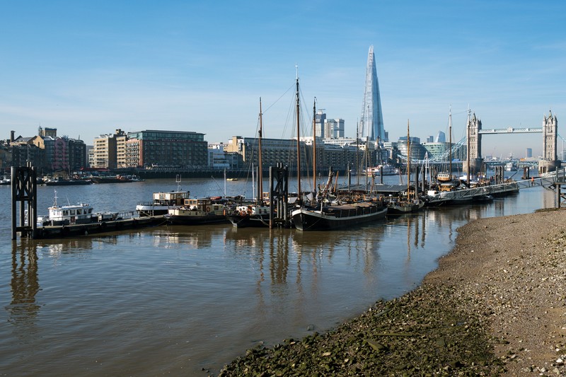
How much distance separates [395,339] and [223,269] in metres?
17.7

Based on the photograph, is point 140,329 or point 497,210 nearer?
point 140,329

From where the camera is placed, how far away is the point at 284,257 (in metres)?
37.0

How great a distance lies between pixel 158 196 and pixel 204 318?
1718 inches

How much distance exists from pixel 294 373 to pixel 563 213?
45384 mm

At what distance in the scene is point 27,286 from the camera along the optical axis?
28172mm

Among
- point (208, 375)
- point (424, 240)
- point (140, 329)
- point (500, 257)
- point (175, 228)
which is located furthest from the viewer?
point (175, 228)

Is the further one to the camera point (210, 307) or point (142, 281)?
point (142, 281)

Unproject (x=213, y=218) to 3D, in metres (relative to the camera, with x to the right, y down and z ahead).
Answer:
(-7.58, 3.23, 57.06)

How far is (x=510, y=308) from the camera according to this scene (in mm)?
18750

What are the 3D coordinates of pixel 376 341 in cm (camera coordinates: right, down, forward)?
(293, 478, 1641)

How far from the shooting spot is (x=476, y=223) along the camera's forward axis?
5600cm

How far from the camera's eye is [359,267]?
32.7m

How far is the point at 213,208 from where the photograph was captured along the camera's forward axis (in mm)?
58125

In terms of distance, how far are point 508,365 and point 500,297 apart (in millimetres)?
7258

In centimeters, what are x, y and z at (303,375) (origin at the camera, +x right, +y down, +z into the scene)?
(57, 508, 1427)

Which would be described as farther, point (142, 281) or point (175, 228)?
point (175, 228)

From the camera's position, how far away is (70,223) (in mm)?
50000

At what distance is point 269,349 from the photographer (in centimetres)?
1786

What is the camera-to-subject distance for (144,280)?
29.2 metres

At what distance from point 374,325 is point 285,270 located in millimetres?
13929

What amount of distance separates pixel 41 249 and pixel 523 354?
36052 millimetres

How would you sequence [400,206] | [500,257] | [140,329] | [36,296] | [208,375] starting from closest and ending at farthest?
[208,375] → [140,329] → [36,296] → [500,257] → [400,206]
